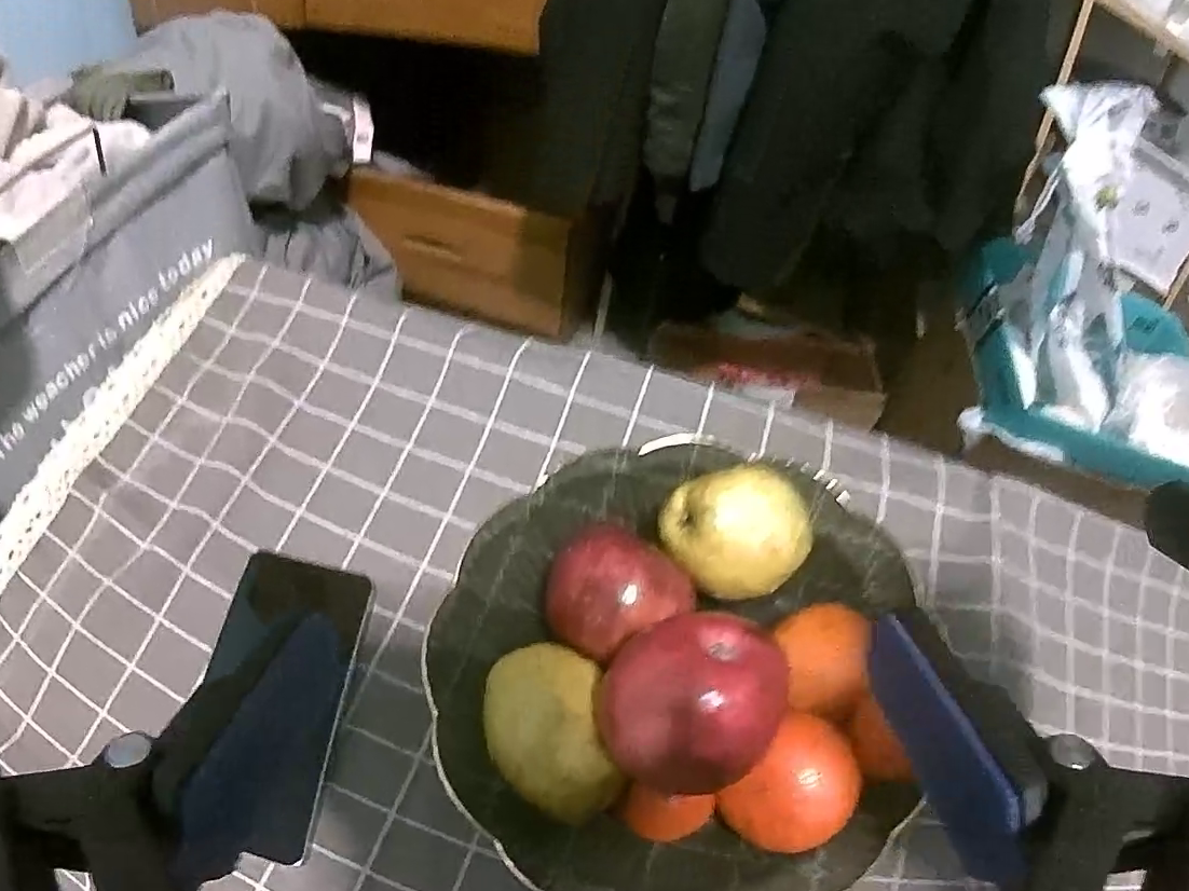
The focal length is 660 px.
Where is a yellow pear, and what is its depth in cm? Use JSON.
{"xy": [736, 529], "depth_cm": 29.1}
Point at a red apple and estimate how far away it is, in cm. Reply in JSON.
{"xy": [695, 701], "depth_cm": 21.3}
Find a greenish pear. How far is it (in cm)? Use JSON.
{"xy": [549, 728], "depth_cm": 24.2}
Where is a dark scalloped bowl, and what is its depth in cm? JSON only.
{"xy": [861, 567], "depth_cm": 32.8}
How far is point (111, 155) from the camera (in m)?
0.329
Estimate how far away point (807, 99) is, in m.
0.451
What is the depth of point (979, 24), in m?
0.432
